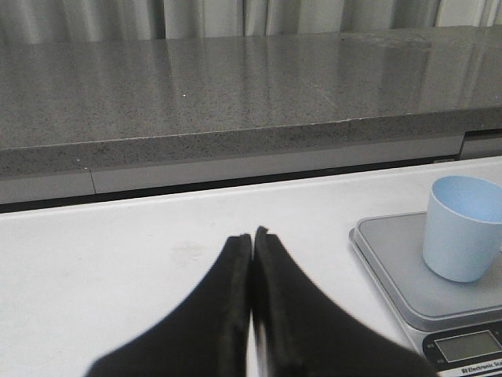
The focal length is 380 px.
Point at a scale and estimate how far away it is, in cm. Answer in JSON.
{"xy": [450, 320], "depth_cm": 34.6}
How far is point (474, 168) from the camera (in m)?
0.630
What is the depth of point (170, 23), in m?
1.027
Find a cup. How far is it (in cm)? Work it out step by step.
Location: (463, 237)
Endpoints: (462, 176), (462, 281)
Size in the image = 281 - 176 = 105 px
Real size: about 10.1 cm
Distance from the camera = focal length * real size / size in the image = 380 * 10.1 / 105 = 36.6 cm
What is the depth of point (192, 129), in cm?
53.6
